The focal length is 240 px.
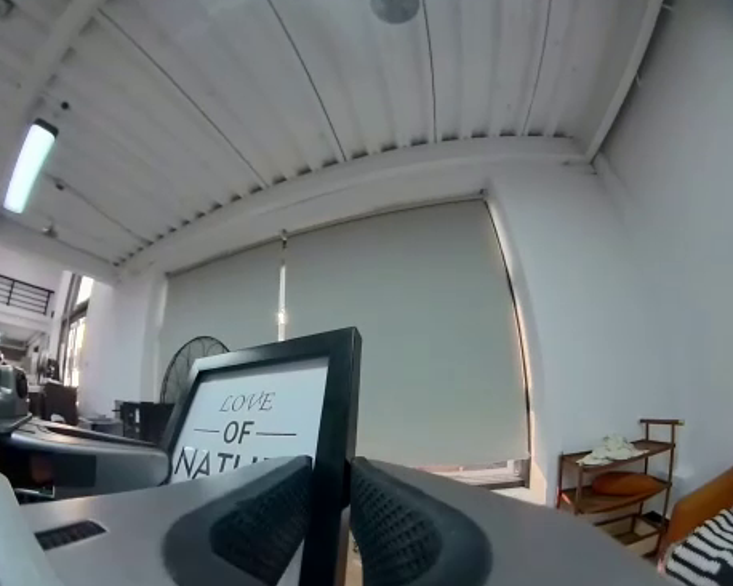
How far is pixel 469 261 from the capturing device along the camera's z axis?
2.036m

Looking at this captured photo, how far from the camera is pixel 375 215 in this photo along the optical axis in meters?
2.377

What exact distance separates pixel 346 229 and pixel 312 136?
35.32 inches

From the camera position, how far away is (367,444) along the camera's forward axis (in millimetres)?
1671

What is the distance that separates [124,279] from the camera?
284.1 cm

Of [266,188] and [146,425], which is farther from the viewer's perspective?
[266,188]

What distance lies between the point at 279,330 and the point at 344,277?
2.599 ft

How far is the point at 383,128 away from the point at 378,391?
2196 millimetres

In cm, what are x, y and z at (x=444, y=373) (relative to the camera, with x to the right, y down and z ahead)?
(60.4, 59.8, 176.5)

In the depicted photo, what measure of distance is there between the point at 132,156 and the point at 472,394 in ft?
11.836

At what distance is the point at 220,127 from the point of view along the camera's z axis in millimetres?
1648

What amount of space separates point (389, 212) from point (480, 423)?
77.82 inches

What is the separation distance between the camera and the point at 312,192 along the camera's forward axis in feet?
7.342

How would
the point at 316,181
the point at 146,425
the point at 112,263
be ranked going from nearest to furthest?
the point at 146,425 → the point at 316,181 → the point at 112,263

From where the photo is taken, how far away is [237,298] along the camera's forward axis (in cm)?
239.9

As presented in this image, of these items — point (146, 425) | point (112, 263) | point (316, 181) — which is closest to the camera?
point (146, 425)

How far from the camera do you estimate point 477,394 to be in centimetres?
166.6

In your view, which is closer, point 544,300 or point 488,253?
point 544,300

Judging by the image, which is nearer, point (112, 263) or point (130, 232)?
point (130, 232)

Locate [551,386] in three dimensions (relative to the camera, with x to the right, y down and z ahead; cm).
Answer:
(125.4, 56.6, 137.4)

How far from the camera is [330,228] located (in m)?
2.432

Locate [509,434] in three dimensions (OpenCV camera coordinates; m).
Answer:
(1.102, 0.994, 1.512)

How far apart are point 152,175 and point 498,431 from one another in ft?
12.560
